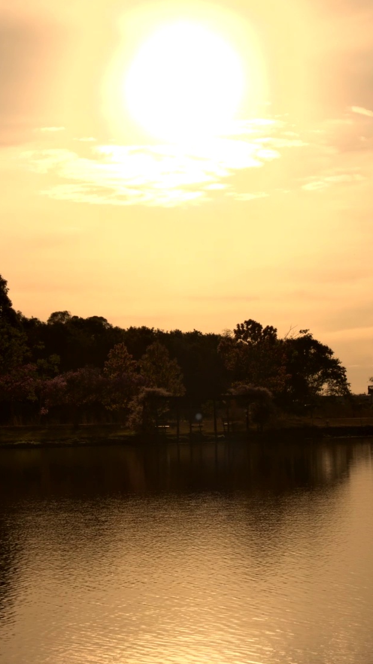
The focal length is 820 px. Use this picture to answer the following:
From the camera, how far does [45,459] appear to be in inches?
1801

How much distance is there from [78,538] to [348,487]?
12177 mm

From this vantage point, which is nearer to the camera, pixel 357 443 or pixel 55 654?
pixel 55 654

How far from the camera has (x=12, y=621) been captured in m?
13.1

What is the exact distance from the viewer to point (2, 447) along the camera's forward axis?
178 feet

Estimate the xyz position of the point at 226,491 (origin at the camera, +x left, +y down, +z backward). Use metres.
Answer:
(-1.42, 5.62, -29.09)

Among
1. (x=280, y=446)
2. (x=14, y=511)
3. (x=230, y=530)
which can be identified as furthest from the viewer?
(x=280, y=446)

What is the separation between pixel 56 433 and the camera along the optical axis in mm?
59838

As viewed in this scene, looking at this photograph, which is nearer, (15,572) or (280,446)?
(15,572)

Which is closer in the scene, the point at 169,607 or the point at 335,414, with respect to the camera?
the point at 169,607

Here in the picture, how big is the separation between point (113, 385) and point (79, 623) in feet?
182

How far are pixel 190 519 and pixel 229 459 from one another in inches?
808

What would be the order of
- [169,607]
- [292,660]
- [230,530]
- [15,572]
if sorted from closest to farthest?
[292,660] < [169,607] < [15,572] < [230,530]

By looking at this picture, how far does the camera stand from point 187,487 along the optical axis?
30719 millimetres

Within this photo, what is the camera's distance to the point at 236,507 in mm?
25040

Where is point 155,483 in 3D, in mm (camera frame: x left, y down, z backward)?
(1221, 5957, -32296)

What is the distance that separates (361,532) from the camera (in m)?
20.1

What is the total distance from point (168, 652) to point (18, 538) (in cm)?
994

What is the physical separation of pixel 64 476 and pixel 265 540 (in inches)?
720

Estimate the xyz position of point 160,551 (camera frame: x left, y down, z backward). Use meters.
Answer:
(0.59, 4.92, -18.53)

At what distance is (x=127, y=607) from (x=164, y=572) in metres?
2.62

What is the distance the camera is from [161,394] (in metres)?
59.6

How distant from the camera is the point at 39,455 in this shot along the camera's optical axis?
161ft
